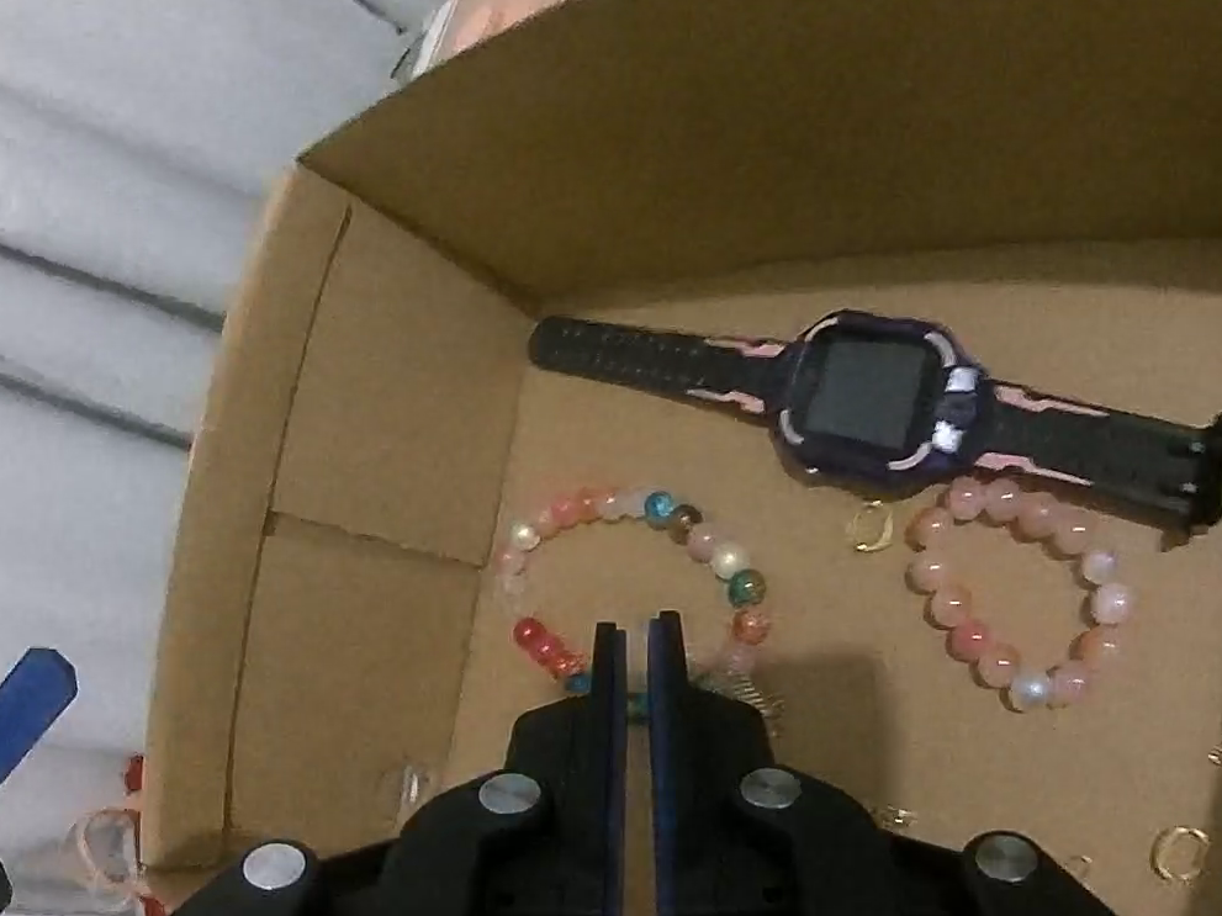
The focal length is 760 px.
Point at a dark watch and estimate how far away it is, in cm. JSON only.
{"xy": [879, 404], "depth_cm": 17.5}
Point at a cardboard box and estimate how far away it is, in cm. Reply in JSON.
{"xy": [818, 86], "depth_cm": 13.9}
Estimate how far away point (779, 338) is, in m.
0.214
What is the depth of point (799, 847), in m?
0.070
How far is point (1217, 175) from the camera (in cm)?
11.8
